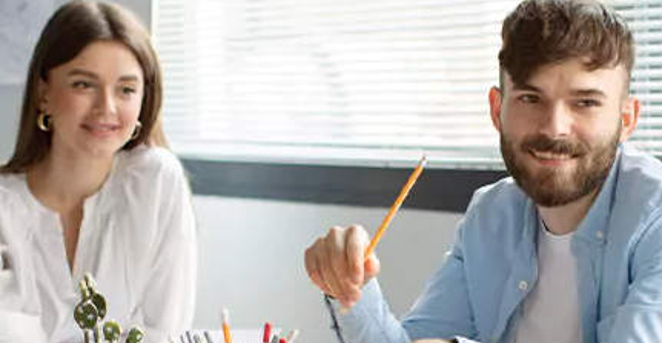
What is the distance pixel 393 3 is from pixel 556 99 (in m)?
1.82

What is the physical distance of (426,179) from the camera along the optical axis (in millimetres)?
3658

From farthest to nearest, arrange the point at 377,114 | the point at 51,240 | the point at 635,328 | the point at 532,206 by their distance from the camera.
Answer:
1. the point at 377,114
2. the point at 51,240
3. the point at 532,206
4. the point at 635,328

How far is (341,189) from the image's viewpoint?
3.94 m

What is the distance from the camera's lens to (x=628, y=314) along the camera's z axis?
189 centimetres

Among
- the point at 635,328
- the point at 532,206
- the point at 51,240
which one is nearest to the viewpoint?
the point at 635,328

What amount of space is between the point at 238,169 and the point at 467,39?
92 centimetres

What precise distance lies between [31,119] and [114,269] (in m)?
0.34

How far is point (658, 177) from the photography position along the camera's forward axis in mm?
2066

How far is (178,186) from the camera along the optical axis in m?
2.79

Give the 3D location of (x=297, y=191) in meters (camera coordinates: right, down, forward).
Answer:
(-0.10, 0.06, 4.07)

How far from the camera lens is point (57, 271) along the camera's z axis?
8.56ft

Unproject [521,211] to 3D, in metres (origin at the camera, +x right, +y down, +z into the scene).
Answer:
(0.30, 0.06, 2.23)

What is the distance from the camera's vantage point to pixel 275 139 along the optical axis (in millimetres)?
4226

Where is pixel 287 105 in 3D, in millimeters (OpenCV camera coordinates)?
(-126, -194, 4182)

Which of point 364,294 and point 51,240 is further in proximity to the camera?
point 51,240

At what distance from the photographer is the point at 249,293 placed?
419 cm

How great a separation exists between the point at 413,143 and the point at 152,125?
3.72ft

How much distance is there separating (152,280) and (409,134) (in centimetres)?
130

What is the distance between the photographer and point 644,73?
3.25 m

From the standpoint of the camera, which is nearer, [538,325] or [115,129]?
[538,325]

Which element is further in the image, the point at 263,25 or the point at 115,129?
the point at 263,25

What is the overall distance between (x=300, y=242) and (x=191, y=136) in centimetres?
65
